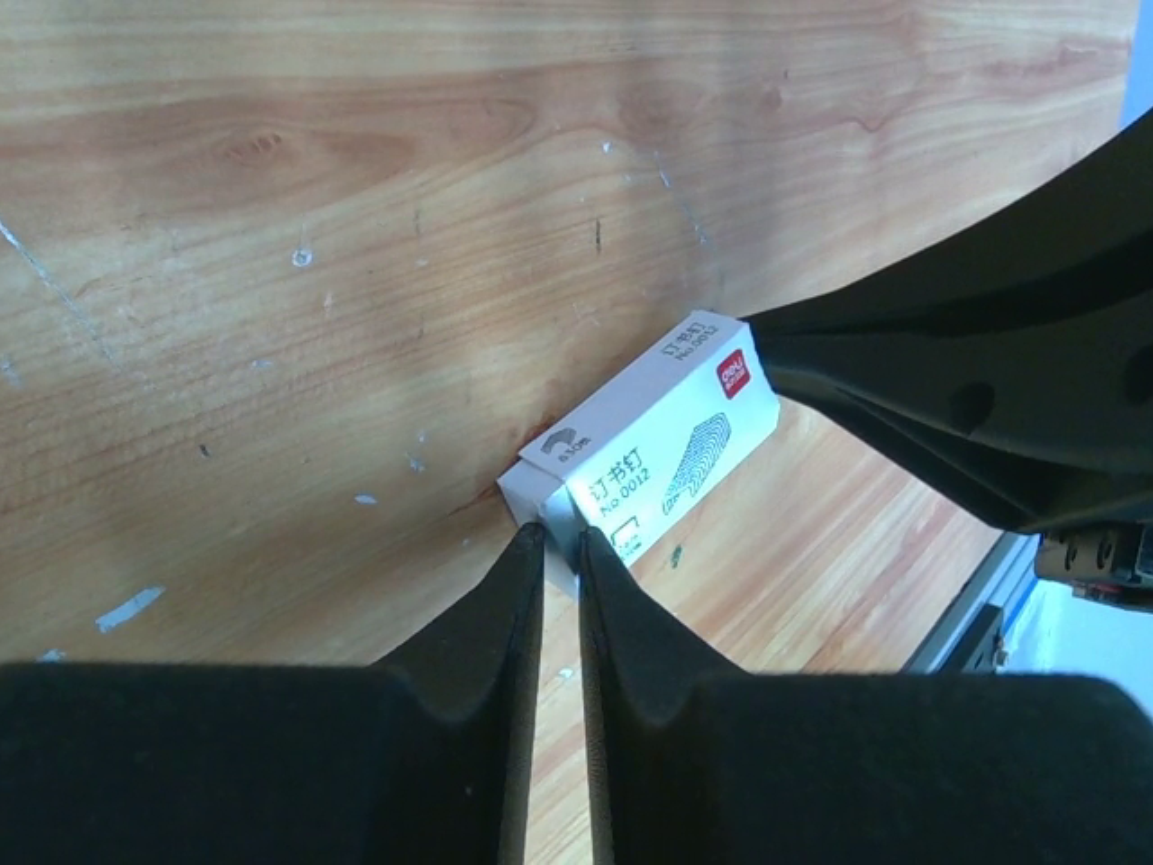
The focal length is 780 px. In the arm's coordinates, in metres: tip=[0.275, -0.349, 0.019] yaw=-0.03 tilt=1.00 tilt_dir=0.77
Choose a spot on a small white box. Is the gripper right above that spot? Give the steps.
Small white box: pixel (624, 464)
Spot straight below the gripper: (516, 522)
Offset right in the picture ≈ 0.014 m
Offset up in the picture ≈ 0.013 m
Picture right, in the arm's axes = (cos(yaw), sin(yaw)) = (cos(-0.03), sin(-0.03)) = (1.000, -0.030)
Picture up, in the arm's axes = (-sin(yaw), cos(yaw)) = (0.030, 1.000)
Move = offset right × picture right + offset up × picture up = 0.014 × (1.000, -0.030) + 0.013 × (0.030, 1.000) = (0.014, 0.013) m
Target = tip + move = (0.275, -0.349) + (0.014, 0.013) = (0.289, -0.336) m
Distance to move = √(0.014² + 0.013²) = 0.019 m
Lined up (within 0.02 m)? 0.019 < 0.02, so yes
